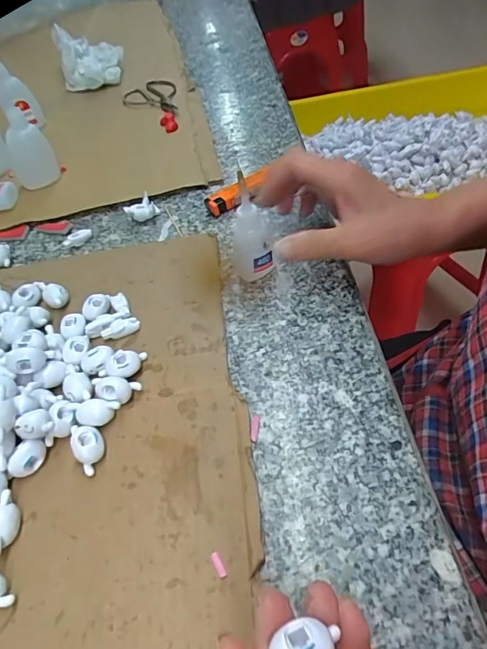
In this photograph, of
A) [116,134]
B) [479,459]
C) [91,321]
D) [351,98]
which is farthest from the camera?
[351,98]

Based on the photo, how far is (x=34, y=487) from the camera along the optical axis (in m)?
0.28

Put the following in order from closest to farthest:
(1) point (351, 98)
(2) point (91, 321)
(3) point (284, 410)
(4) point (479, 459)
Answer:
(4) point (479, 459), (3) point (284, 410), (2) point (91, 321), (1) point (351, 98)

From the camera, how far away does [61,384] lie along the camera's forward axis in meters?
0.31

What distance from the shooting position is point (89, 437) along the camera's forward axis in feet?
0.90

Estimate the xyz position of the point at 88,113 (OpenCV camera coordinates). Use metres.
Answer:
(-0.226, -0.308, 0.642)

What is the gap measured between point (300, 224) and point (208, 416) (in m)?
0.20

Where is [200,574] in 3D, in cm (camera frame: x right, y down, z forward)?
(-2.3, 13.0, 23.0)

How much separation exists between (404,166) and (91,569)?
0.76 m

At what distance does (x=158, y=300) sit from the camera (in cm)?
35.8

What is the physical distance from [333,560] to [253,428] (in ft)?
0.28

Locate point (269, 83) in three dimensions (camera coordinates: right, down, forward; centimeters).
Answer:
(3.5, -32.2, 59.0)

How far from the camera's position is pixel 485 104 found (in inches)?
36.74

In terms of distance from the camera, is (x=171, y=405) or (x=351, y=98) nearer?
(x=171, y=405)

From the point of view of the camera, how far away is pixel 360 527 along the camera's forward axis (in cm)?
23.6

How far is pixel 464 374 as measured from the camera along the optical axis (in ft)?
0.84

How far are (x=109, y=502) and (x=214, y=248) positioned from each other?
22.5cm

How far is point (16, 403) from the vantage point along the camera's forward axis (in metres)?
0.28

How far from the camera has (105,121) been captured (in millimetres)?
637

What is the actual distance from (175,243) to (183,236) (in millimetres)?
13

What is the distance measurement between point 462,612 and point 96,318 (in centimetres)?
29.0

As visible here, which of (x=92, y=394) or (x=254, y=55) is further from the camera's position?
(x=254, y=55)
